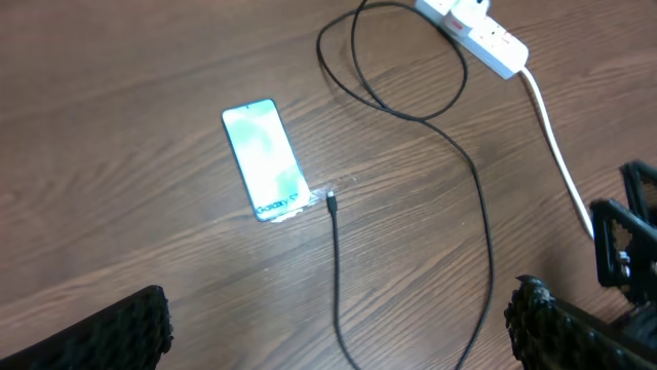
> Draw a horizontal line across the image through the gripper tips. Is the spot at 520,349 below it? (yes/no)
Yes.
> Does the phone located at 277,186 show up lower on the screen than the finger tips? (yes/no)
No.
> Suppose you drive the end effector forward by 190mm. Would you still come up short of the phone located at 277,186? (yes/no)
Yes.
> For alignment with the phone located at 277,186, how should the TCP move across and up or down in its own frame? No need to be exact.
Move the gripper 68mm to the left and 123mm down.
